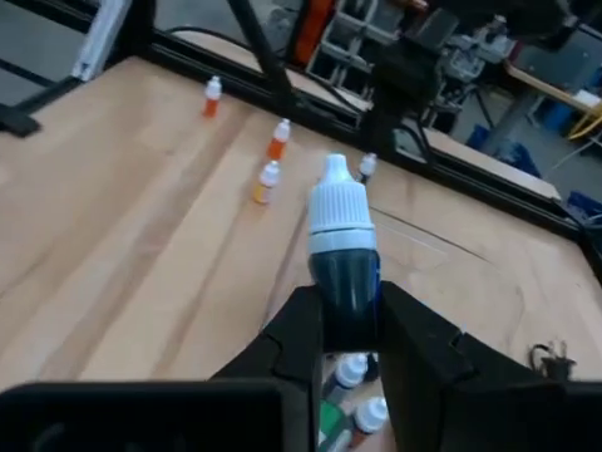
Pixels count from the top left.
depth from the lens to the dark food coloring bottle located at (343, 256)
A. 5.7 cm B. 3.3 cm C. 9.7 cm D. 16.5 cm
C. 9.7 cm
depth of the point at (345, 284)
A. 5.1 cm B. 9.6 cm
B. 9.6 cm
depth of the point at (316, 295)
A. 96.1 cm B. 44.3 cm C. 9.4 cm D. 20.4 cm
C. 9.4 cm
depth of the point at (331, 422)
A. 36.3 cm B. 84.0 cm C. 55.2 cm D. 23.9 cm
D. 23.9 cm
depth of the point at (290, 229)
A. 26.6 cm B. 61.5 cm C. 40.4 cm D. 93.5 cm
C. 40.4 cm
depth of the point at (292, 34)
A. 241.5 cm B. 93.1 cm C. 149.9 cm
A. 241.5 cm
